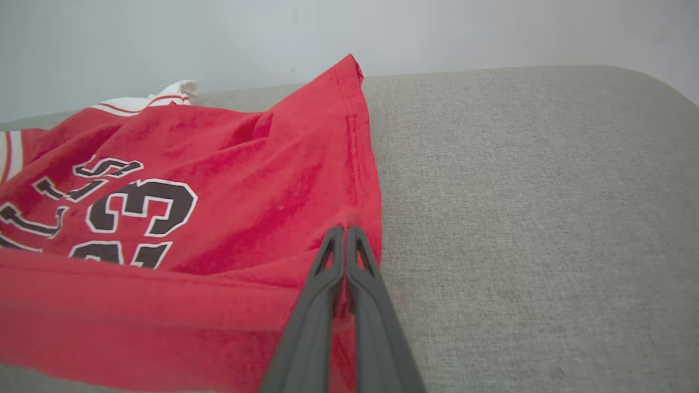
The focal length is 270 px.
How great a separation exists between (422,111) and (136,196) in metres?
0.242

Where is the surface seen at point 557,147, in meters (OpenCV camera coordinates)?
(0.165, -0.038, 0.206)

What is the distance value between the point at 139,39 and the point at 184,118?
45.5 centimetres

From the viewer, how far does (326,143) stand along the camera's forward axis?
0.605 feet

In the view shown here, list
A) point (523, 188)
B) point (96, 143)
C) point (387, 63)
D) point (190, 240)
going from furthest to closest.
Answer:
point (387, 63) → point (96, 143) → point (523, 188) → point (190, 240)

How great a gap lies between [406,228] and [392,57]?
1.565ft

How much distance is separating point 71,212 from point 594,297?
332 mm

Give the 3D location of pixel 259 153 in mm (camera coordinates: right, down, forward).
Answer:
(-64, -31, 197)

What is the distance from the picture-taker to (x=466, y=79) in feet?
0.945

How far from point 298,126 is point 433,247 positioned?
124mm

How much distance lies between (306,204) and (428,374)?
109 mm

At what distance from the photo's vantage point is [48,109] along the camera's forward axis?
65.3 cm

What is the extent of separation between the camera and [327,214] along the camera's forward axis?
158mm

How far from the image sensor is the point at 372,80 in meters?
0.305

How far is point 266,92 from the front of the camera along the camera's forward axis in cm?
31.6

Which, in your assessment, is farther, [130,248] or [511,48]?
[511,48]

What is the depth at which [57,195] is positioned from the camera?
0.198 meters

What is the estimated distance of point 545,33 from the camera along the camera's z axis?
482mm

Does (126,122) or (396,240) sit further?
(126,122)

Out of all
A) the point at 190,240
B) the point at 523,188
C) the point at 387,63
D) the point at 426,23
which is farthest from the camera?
the point at 387,63

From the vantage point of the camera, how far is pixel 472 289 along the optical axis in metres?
0.145

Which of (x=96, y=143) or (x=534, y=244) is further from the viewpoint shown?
(x=96, y=143)

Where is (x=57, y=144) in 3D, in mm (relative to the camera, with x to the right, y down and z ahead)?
(-260, -47, 231)
